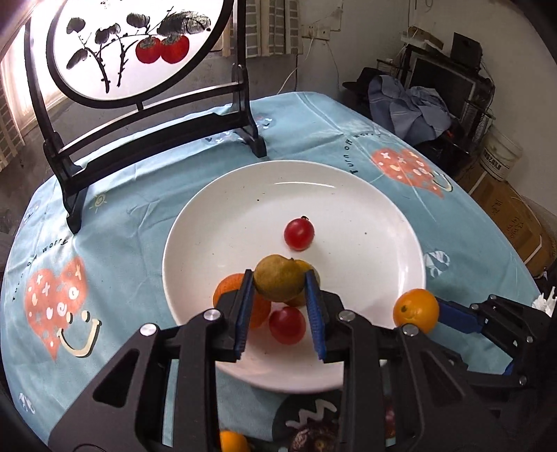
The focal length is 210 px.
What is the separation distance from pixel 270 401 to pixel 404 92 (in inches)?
52.37

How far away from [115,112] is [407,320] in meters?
1.053

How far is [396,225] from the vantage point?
0.727ft

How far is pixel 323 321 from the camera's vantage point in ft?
0.253

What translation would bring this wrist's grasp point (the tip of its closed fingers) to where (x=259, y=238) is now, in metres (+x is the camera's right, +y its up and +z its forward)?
(-0.021, 0.016, 0.100)

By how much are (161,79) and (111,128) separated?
10.7 centimetres

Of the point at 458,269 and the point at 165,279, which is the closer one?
the point at 165,279

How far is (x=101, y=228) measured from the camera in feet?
0.737

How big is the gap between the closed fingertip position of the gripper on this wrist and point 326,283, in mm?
85

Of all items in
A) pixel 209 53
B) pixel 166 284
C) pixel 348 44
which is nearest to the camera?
pixel 166 284

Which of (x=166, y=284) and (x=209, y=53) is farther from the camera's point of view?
(x=209, y=53)

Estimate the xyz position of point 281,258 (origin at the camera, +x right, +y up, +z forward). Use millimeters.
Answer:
(2, -21, 117)

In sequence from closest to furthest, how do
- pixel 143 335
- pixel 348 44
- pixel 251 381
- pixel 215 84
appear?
pixel 143 335, pixel 251 381, pixel 215 84, pixel 348 44

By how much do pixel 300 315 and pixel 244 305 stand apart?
8.1cm

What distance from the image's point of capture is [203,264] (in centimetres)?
20.2

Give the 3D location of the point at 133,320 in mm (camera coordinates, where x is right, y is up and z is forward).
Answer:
(-145, -100, 160)

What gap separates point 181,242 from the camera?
0.646 ft

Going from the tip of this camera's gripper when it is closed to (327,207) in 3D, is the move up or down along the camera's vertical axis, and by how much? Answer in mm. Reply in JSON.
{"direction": "up", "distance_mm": 52}

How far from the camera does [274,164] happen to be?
0.271 m

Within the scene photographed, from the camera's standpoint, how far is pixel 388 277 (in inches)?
7.74

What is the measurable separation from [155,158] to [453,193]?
0.552 m

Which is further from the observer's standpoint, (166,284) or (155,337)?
(166,284)

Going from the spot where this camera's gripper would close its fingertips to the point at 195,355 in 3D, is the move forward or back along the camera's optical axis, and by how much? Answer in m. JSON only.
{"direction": "back", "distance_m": 0.074}

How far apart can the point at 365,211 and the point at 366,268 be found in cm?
7.7

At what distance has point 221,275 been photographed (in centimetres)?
20.0

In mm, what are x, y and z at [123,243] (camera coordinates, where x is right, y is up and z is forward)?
(-193, -29, 215)

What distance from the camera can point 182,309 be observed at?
0.152 metres
